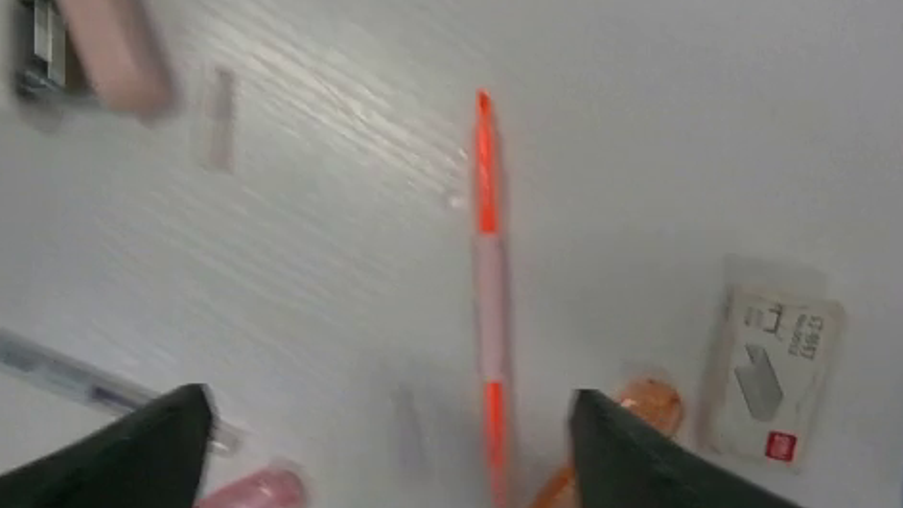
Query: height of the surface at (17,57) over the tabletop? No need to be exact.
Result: It's 21 mm up.
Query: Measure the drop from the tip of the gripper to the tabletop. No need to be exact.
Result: The tips are 106 mm up.
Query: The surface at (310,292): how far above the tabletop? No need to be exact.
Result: It's 0 mm up.
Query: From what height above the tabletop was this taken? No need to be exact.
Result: It's 251 mm up.
